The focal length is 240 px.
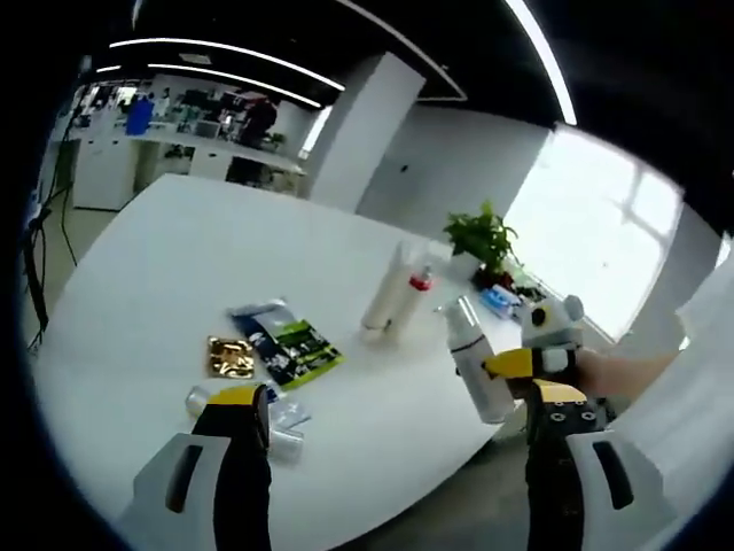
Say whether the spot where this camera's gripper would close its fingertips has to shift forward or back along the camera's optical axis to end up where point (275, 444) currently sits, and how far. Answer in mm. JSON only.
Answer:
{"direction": "forward", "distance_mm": 44}

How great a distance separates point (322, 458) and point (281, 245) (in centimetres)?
51.0

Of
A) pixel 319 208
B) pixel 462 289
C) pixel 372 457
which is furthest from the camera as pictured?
pixel 319 208

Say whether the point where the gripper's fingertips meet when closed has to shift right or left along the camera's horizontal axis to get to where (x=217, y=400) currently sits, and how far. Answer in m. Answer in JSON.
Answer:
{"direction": "left", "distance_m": 0.071}

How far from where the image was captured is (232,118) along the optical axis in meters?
2.953

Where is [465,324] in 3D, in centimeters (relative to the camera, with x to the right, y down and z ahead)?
(6.4, 3.6, 20.1)

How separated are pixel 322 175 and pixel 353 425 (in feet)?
9.146

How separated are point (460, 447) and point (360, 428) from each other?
0.494 ft

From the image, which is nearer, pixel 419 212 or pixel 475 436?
pixel 475 436

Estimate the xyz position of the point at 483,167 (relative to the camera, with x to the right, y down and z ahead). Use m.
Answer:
(1.074, -1.342, 2.444)

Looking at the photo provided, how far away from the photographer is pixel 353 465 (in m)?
0.203

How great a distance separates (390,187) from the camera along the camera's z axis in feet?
11.047

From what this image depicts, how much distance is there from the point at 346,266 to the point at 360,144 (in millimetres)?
2471

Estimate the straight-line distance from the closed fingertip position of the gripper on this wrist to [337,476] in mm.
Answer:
166

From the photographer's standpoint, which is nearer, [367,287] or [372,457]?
[372,457]

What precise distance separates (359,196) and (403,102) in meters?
1.381

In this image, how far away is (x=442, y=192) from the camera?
2.807m

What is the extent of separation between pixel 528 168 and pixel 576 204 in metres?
0.663

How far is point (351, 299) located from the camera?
20.11 inches

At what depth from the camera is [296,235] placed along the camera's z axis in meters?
0.665

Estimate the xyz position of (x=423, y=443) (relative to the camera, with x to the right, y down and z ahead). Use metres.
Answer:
(0.043, 0.211, 0.267)

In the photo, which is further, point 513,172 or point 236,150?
point 513,172

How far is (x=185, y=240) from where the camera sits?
368 millimetres

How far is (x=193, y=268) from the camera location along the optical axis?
0.326 metres

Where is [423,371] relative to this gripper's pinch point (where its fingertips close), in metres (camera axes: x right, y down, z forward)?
(0.061, 0.105, 0.281)

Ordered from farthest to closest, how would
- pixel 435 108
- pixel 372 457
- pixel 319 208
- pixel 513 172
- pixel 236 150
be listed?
1. pixel 435 108
2. pixel 513 172
3. pixel 236 150
4. pixel 319 208
5. pixel 372 457

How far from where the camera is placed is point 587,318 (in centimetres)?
164.8
